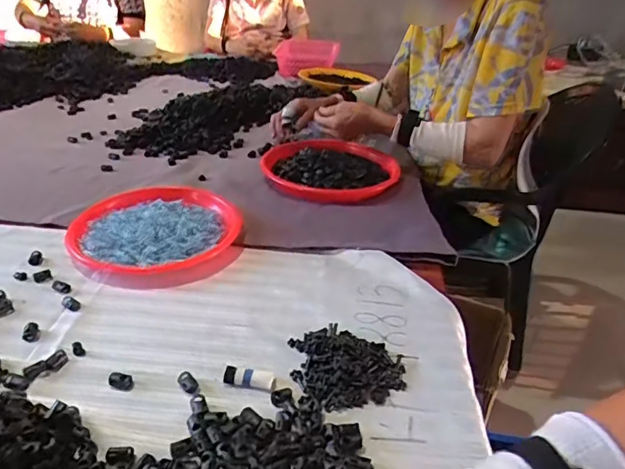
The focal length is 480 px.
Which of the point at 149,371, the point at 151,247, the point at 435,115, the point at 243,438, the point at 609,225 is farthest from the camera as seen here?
the point at 609,225

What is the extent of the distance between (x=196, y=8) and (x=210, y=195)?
1.438 meters

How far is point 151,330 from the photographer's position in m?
0.529

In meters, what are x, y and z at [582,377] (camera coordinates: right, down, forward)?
(0.714, 0.378, 1.278)

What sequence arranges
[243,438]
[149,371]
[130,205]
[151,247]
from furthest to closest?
[130,205] > [151,247] > [149,371] > [243,438]

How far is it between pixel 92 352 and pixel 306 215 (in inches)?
13.55

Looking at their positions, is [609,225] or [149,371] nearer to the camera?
[149,371]

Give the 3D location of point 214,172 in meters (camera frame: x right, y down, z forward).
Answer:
(-0.170, -0.108, 0.841)

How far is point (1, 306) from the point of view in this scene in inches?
20.86

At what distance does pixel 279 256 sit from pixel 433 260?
0.664 feet

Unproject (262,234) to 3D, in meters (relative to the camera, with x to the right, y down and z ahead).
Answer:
(-0.071, -0.001, 0.685)

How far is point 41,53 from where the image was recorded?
1.296 m

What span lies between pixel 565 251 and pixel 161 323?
1055mm

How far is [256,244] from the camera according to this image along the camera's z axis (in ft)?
2.199

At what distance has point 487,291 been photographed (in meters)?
0.936

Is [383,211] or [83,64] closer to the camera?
[383,211]

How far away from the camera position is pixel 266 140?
94.9 cm

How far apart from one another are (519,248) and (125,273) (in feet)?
2.154

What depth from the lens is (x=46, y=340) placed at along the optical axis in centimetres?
49.8

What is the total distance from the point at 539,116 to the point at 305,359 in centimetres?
50.3

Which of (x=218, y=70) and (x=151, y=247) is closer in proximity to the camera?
(x=151, y=247)

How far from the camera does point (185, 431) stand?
0.412 metres

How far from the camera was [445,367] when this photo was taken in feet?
1.591
